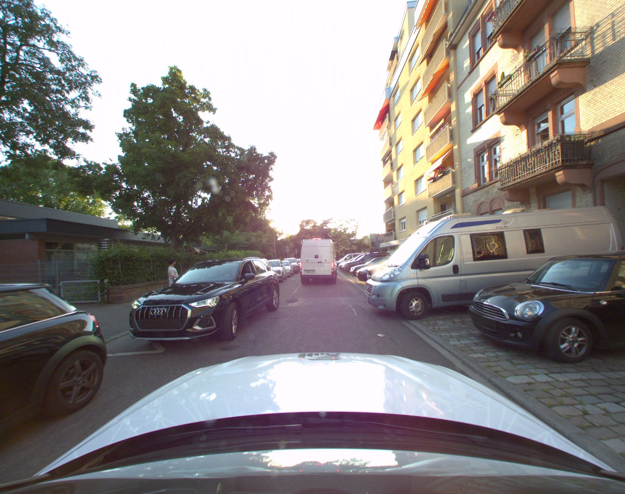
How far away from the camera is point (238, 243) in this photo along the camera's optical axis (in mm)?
31879

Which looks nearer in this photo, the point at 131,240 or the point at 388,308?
the point at 388,308

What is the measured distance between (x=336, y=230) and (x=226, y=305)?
216 feet

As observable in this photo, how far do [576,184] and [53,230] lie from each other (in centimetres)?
2322

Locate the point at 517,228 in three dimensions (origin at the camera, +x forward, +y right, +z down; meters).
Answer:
(6.22, 4.98, -0.45)

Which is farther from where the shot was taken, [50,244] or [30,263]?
[50,244]

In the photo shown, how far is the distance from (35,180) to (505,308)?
11.2 meters

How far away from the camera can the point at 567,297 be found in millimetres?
3451

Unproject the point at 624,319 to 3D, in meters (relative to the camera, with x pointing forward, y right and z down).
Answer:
(3.32, 4.11, 0.94)

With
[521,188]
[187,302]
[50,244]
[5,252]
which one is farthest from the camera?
[50,244]

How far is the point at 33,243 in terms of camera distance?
45.5 ft

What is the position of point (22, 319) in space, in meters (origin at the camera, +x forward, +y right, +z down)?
(2.69, -3.00, 0.75)

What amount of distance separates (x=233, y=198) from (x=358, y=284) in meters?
9.10

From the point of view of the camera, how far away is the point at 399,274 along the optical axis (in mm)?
6273

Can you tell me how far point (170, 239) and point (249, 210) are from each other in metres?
5.72

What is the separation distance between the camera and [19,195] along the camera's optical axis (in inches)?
1822

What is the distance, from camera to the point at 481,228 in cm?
625

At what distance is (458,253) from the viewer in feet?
20.2

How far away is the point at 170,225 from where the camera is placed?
15.3m

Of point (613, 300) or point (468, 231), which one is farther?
point (468, 231)

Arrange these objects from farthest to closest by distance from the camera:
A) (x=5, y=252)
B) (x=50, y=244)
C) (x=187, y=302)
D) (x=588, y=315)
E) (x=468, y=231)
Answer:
(x=50, y=244), (x=5, y=252), (x=468, y=231), (x=187, y=302), (x=588, y=315)

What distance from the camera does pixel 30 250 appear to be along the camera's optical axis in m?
13.8

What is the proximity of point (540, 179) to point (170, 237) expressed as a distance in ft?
66.4
